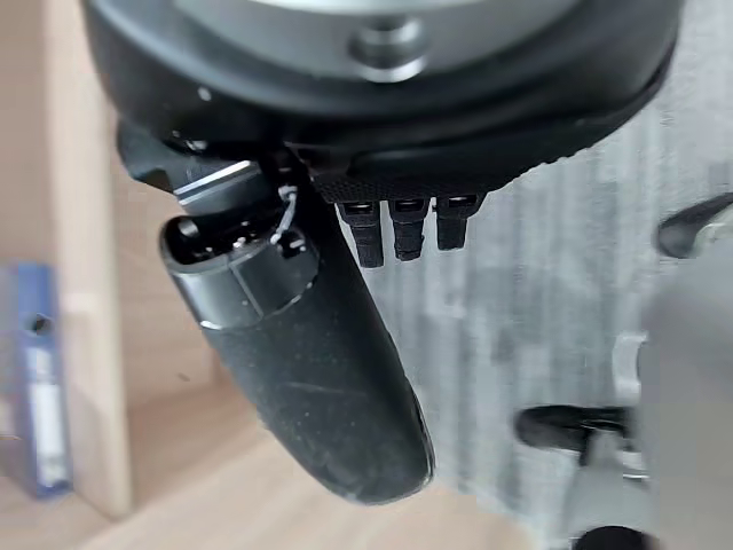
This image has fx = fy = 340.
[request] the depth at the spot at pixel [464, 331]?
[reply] Close to 65.9 centimetres.
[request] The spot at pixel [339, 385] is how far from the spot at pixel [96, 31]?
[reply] Somewhere around 6.5 centimetres.
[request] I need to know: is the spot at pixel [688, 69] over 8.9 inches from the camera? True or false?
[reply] true
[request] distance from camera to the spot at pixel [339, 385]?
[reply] 7.1 centimetres from the camera.
